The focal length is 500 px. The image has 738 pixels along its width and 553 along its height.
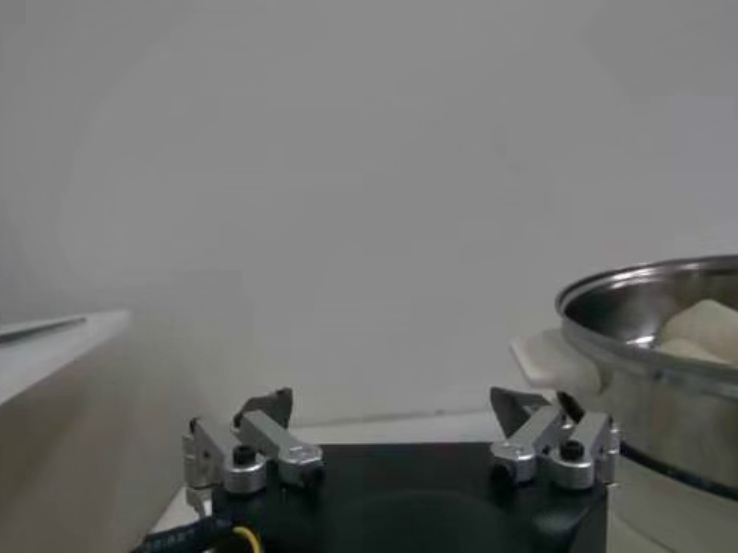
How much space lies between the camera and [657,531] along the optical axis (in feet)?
0.982

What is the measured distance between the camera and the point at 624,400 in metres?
0.304

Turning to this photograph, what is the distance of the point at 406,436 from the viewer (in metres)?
0.658

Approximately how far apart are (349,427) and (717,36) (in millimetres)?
681

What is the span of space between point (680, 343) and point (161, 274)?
0.625 m

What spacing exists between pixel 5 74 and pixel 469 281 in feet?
2.281

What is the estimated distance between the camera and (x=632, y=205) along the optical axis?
0.643 m

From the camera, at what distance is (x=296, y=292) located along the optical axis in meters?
0.692

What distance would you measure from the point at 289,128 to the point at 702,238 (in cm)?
55.4

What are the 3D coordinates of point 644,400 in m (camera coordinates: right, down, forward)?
(0.162, 0.073, 0.291)

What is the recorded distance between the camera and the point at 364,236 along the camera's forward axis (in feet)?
2.208

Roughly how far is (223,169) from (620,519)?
1.926 feet

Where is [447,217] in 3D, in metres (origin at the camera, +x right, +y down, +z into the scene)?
(0.103, -0.079, 0.662)

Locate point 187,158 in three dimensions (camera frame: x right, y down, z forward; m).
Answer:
(-0.247, -0.160, 0.671)

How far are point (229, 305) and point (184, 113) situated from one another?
0.267m

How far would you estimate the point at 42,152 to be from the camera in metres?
0.683

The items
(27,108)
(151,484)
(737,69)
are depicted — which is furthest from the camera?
(151,484)

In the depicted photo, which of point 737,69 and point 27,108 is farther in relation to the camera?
point 27,108

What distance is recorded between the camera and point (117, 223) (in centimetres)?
69.2

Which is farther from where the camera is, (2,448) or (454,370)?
(2,448)

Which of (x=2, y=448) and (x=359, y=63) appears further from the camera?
(x=2, y=448)

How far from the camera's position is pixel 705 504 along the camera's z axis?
26.8 cm

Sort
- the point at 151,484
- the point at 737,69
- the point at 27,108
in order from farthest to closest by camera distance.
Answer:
the point at 151,484 → the point at 27,108 → the point at 737,69
